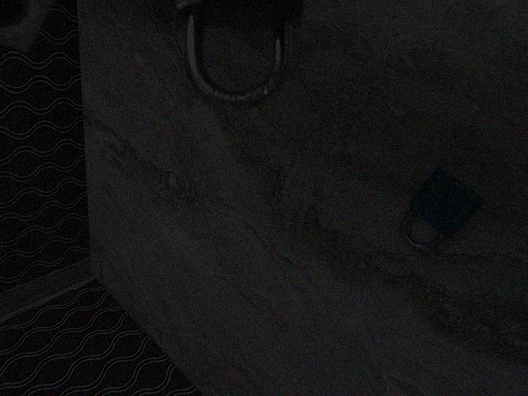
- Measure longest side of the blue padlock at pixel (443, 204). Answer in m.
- 0.064 meters.
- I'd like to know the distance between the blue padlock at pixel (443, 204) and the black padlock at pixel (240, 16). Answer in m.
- 0.236 meters.
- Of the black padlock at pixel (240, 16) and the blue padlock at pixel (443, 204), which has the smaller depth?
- The black padlock.
